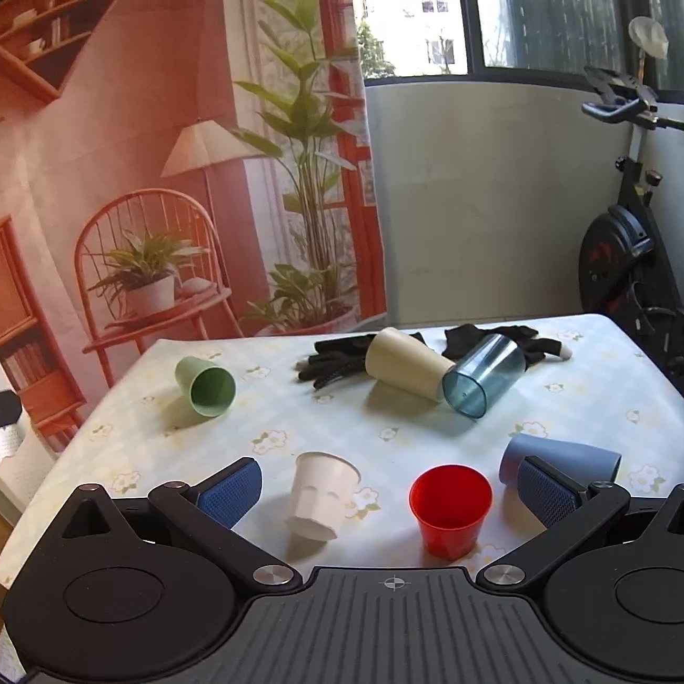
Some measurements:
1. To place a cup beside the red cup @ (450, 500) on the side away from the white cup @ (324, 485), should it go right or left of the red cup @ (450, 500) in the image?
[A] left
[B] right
B
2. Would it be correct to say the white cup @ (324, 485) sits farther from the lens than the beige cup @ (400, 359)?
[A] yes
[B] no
B
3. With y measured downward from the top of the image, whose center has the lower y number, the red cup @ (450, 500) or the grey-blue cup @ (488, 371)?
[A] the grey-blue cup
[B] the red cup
A
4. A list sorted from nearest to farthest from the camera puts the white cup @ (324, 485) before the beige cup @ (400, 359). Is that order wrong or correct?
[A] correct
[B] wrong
A
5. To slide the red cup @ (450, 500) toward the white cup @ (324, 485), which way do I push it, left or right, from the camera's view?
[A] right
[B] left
B
